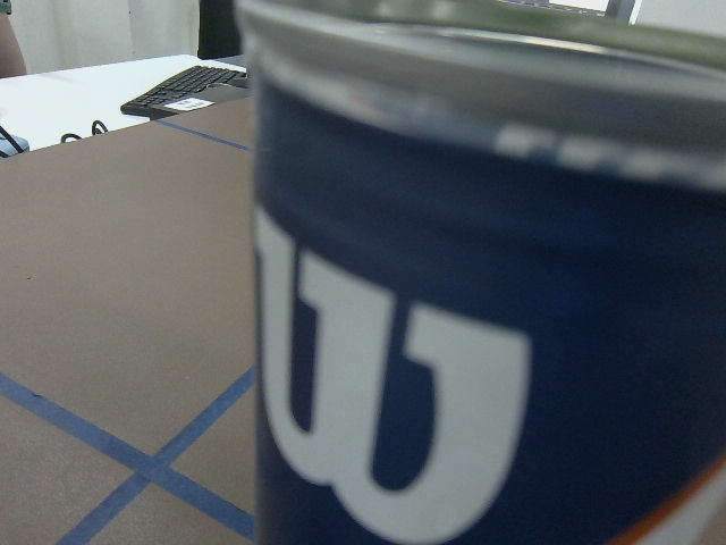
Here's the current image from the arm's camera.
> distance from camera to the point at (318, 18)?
Approx. 23.5 cm
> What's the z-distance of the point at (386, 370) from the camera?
Approx. 13.6 cm
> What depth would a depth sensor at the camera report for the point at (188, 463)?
Approx. 25.5 cm
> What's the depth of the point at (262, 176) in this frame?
Approx. 19.8 cm
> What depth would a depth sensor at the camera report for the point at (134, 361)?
Approx. 31.0 cm
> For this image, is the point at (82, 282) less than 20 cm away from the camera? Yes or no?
No
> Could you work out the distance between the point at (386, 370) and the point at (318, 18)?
Approx. 17.2 cm
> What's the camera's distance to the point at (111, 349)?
Approx. 31.6 cm
